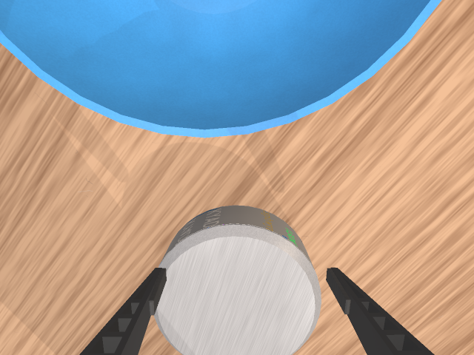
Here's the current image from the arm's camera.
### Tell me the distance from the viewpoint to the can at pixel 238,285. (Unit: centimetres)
That's 14.2 centimetres.

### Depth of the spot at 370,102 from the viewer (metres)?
That's 0.154 metres.

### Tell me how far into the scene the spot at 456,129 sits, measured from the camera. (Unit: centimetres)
The camera is 15.7 centimetres from the spot at 456,129.

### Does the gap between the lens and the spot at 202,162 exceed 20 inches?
No.

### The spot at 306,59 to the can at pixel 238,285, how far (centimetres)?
They're about 10.7 centimetres apart.

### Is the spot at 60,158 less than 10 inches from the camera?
Yes.

